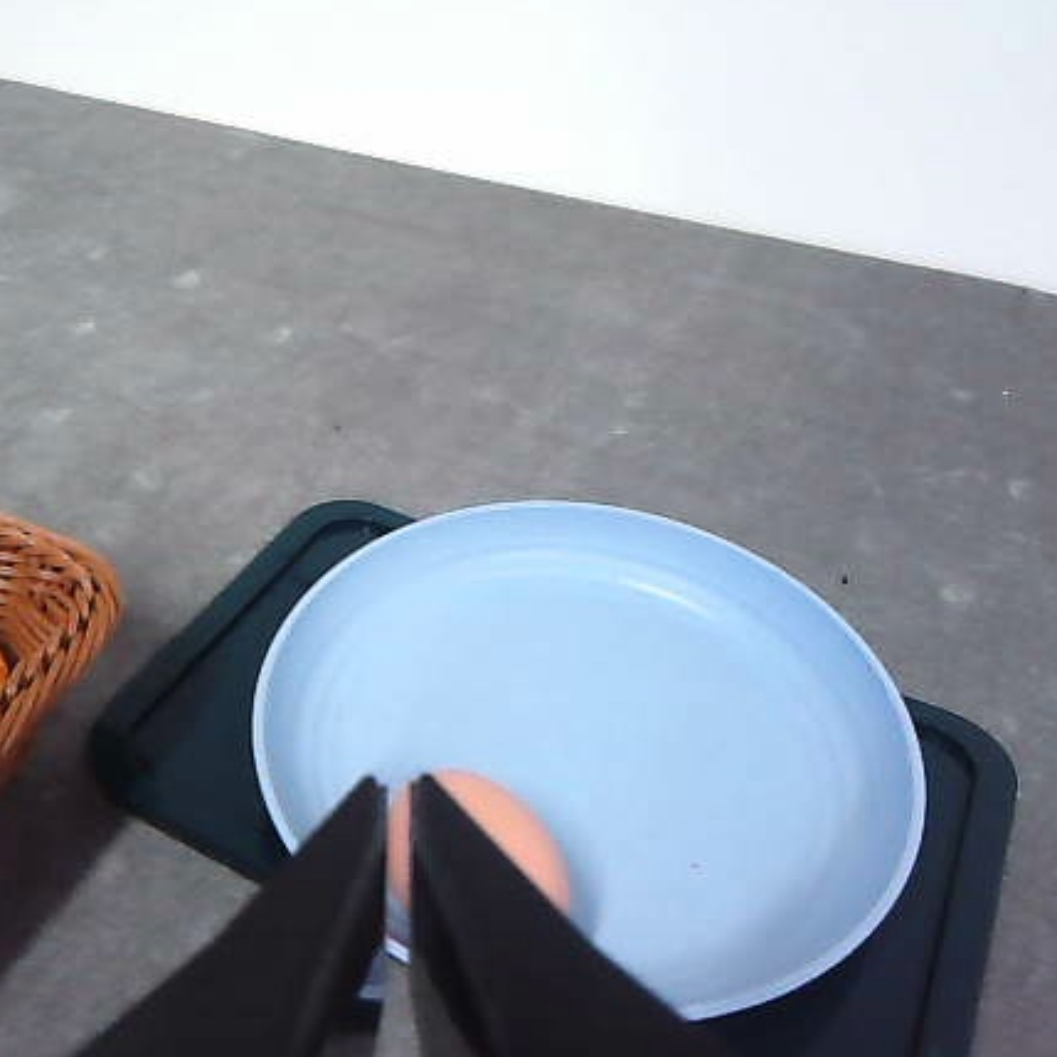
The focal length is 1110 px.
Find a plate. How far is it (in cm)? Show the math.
Pixel: (703, 730)
Endpoints: (298, 605), (910, 865)
Apparent size = √((910 − 298)² + (865 − 605)²) = 665 px
Actual size ≈ 19.6 cm
Depth = focal length × actual size / apparent size = 1110 × 19.6 / 665 = 32.7 cm
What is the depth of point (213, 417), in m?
0.514
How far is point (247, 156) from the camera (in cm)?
74.5
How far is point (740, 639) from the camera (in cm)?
38.4
